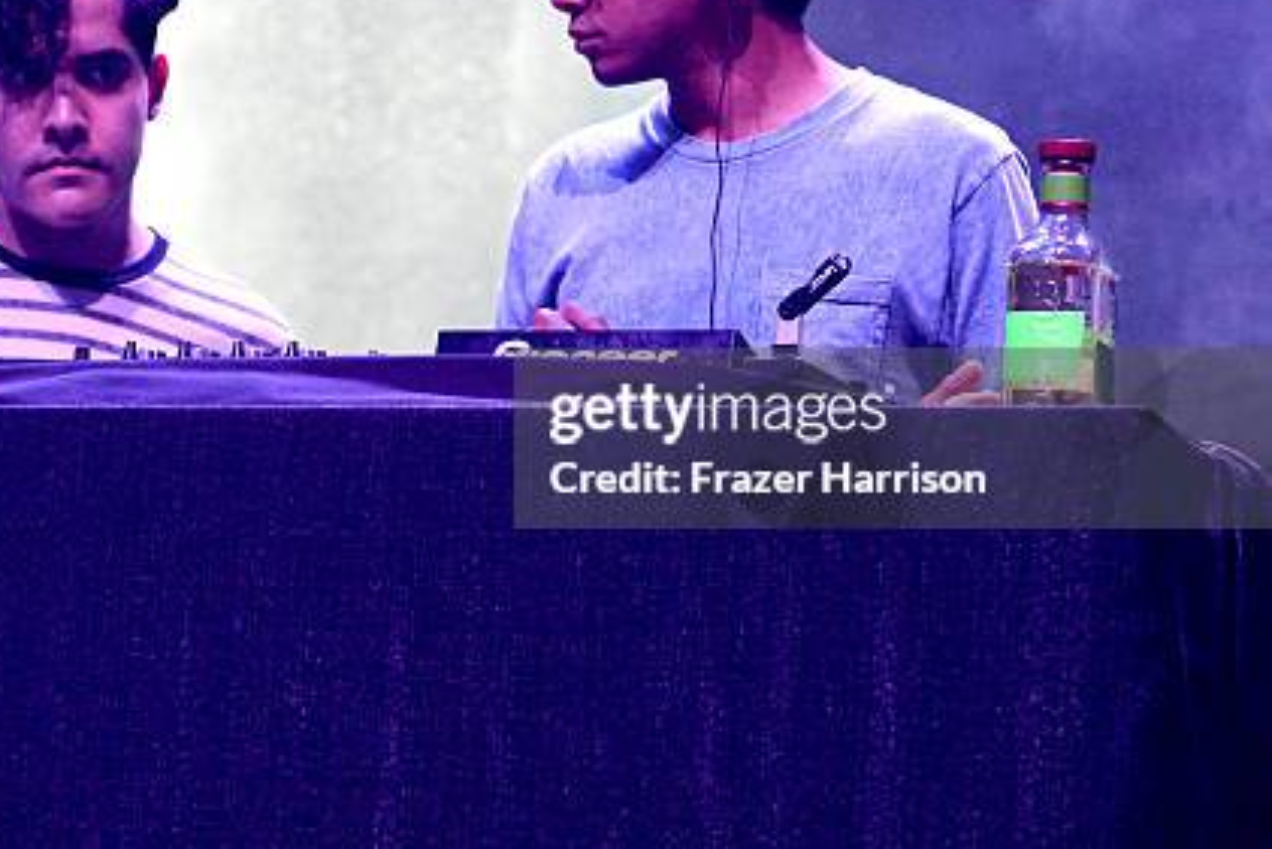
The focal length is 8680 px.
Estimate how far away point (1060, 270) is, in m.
8.41
